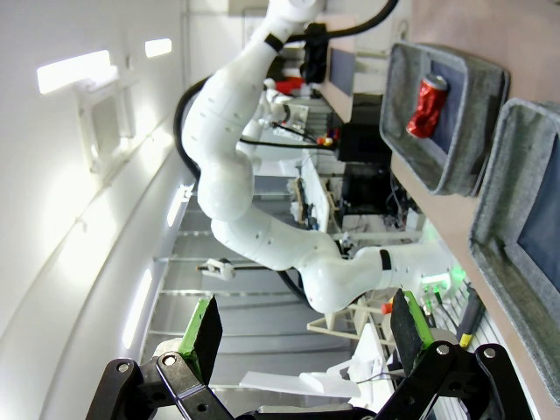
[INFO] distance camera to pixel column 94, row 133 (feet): 7.5
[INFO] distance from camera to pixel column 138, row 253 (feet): 10.8
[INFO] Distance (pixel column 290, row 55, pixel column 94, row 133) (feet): 14.3
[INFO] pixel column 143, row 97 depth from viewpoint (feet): 10.9
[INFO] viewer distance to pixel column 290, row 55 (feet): 18.1
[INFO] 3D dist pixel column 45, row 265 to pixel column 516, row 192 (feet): 7.4
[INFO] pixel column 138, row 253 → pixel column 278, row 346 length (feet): 5.9
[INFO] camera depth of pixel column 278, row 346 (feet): 10.5
